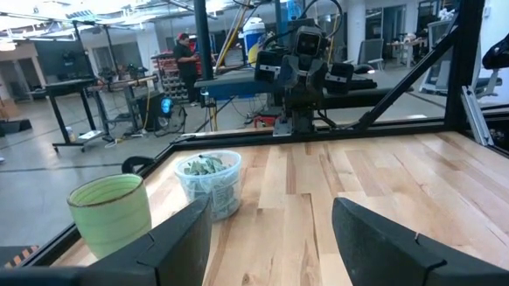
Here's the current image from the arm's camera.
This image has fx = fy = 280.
To point my fingers straight at the green mug, up or down in my image?

Go down to aim at the green mug.

What's the forward offset of the green mug from the fingertips along the tool axis? Roughly is fine.

162 millimetres from the fingertips.

How far is the green mug laterally from where the fingertips are? Roughly is fine.

Just about 138 millimetres left.

